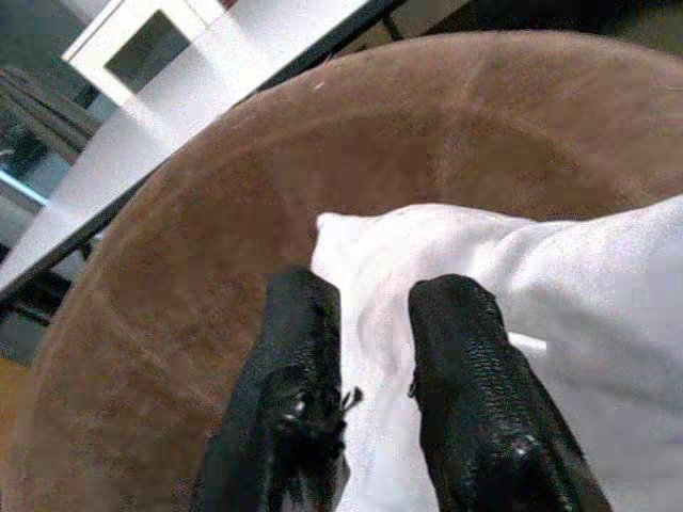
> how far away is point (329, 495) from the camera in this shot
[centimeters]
About 6.5 cm
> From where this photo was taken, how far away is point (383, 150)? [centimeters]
About 31.6 cm
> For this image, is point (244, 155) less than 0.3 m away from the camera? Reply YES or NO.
NO
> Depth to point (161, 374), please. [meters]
About 0.502 m
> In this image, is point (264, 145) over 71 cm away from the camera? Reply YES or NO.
NO
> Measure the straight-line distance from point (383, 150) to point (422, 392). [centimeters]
About 25.9 cm
